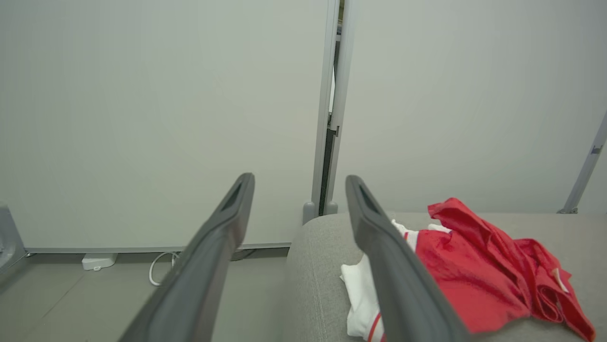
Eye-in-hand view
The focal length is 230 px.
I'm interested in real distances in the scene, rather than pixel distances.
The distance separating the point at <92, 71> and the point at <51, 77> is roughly 10.7 centimeters.
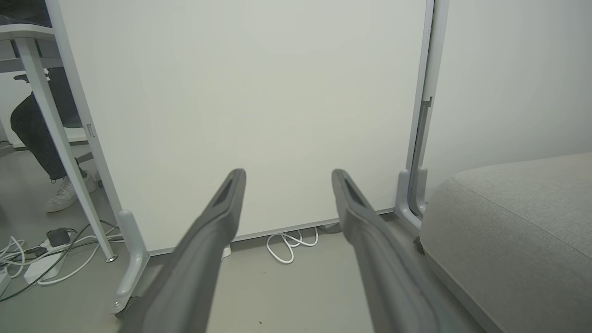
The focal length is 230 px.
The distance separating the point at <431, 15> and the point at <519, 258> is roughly 66.7 centimeters.
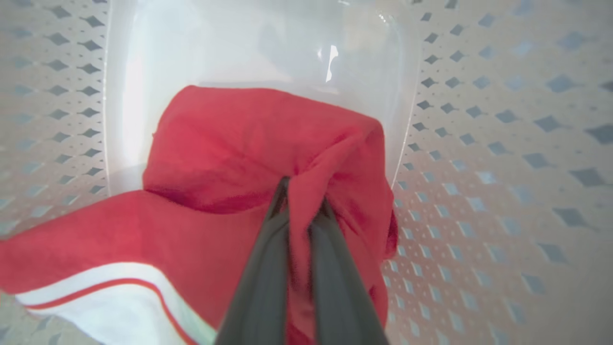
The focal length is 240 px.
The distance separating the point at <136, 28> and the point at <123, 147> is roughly 8.1 centimeters.
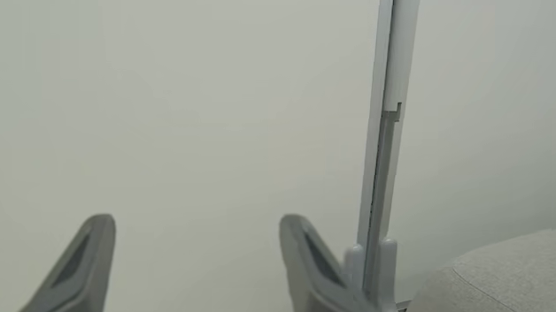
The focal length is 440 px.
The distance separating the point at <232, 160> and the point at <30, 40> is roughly 31.9 centimeters.
